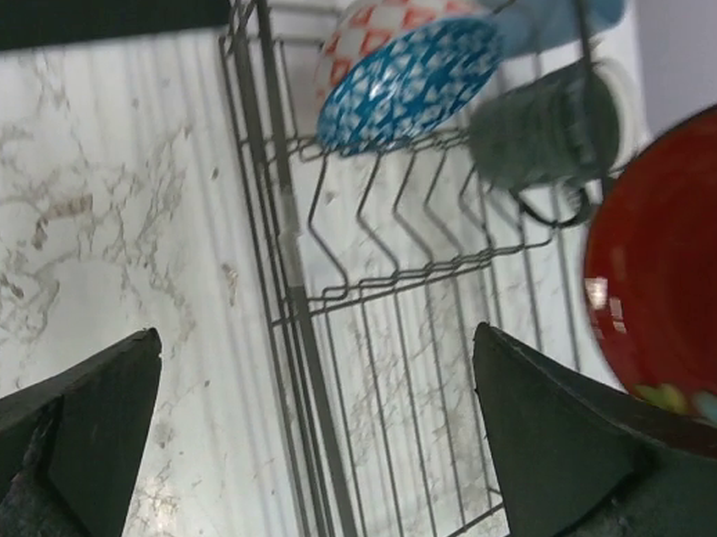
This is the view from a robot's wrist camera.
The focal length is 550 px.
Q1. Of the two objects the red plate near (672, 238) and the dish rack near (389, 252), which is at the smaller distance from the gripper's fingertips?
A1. red plate

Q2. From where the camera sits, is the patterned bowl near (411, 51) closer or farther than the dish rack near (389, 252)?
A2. closer

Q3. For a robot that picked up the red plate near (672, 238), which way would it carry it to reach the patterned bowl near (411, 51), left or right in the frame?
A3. left

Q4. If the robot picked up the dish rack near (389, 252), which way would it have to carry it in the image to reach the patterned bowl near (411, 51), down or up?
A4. up

